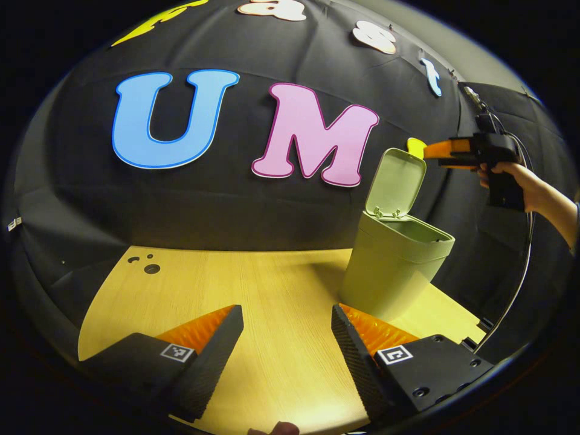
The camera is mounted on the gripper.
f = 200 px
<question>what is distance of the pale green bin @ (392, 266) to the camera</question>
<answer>About 33.9 cm from the camera.</answer>
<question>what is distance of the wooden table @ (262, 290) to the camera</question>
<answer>About 48.5 cm from the camera.</answer>
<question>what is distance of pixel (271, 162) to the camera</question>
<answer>About 50.3 cm from the camera.</answer>
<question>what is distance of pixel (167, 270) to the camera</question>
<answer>About 47.2 cm from the camera.</answer>
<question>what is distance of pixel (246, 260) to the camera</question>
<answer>About 60.7 cm from the camera.</answer>
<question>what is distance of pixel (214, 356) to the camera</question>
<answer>About 7.1 cm from the camera.</answer>
